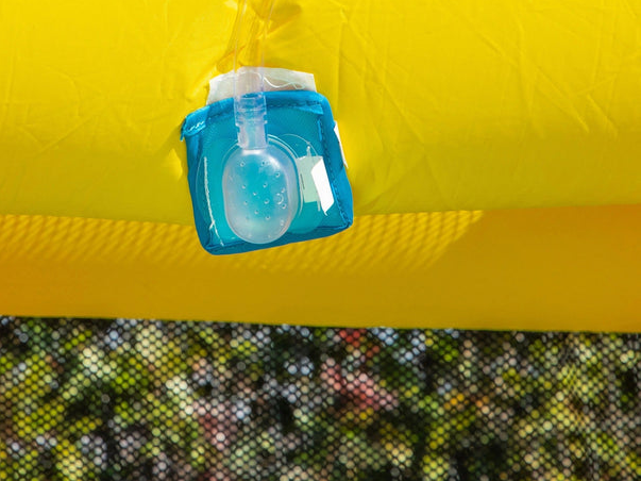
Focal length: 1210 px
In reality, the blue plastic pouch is 9.5 centimeters wide.
